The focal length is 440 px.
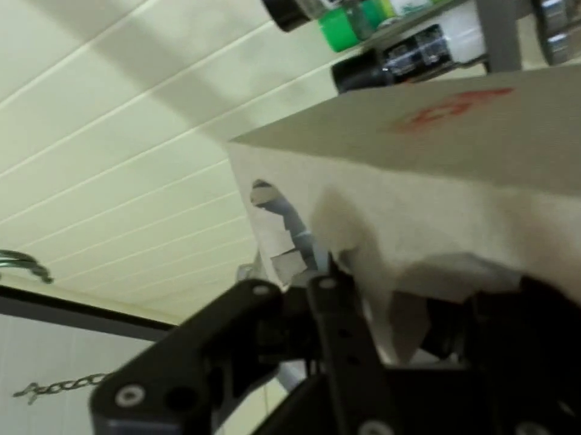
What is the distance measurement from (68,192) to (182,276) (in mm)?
428

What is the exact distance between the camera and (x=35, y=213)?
72.0 cm

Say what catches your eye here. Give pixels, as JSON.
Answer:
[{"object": "tan cardboard box", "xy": [477, 205]}]

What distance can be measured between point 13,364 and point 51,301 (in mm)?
154

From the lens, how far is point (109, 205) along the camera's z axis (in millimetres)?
727

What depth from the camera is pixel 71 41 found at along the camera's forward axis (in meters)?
0.428

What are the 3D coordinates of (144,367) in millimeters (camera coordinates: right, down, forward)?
(-31, 32, 94)

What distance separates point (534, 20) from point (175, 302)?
3.490 ft

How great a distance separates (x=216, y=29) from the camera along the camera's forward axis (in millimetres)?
431

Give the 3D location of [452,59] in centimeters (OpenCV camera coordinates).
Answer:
(14.4, -14.2, 40.8)

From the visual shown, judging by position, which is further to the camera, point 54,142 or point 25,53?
point 54,142

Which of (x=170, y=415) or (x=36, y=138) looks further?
(x=36, y=138)

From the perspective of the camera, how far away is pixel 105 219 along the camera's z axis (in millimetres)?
767

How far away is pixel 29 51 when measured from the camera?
431mm

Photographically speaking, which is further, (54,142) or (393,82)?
(54,142)

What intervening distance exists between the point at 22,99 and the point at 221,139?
0.238 meters

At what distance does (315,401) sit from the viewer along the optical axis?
8.8cm

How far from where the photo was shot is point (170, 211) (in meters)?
0.763
